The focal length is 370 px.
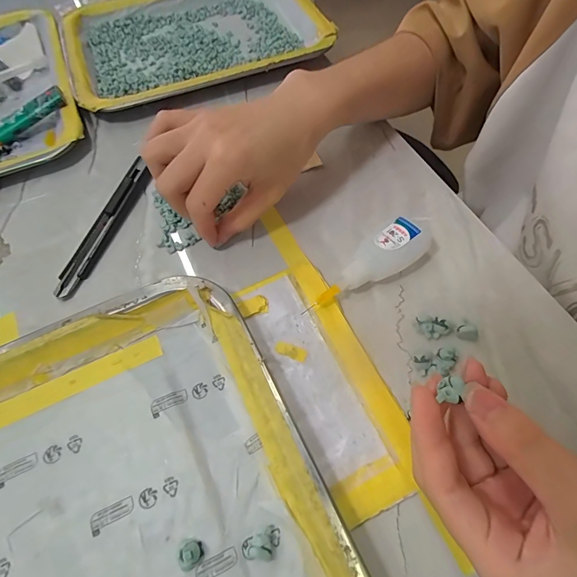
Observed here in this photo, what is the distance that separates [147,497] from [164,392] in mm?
55

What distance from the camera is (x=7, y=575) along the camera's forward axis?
18.4cm

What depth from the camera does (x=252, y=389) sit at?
208mm

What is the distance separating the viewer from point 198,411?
22.0cm

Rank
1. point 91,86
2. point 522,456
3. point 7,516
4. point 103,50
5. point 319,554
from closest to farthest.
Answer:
point 522,456 → point 319,554 → point 7,516 → point 91,86 → point 103,50

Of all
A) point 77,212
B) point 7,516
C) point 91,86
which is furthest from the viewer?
point 91,86

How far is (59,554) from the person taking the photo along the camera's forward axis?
0.187 m

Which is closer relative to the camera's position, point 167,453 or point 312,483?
point 312,483

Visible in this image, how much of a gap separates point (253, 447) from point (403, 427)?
8.6cm

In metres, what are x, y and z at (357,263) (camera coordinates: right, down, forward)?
(0.046, -0.017, 0.251)

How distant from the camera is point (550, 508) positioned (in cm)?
13.5

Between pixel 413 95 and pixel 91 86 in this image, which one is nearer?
pixel 413 95

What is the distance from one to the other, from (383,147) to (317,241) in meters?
0.118

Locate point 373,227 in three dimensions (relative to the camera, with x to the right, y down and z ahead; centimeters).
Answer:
(6.5, -4.7, 28.3)

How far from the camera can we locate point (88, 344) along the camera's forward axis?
23.3cm

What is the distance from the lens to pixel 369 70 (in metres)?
0.271

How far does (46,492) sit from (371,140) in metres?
0.342

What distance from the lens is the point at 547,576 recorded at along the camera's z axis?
5.19 inches

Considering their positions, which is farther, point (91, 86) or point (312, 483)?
point (91, 86)

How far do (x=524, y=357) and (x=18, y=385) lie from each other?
1.028ft

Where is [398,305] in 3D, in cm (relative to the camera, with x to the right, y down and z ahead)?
(7.5, 1.2, 25.3)

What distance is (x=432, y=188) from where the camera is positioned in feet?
0.997

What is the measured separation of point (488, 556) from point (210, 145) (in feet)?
0.771
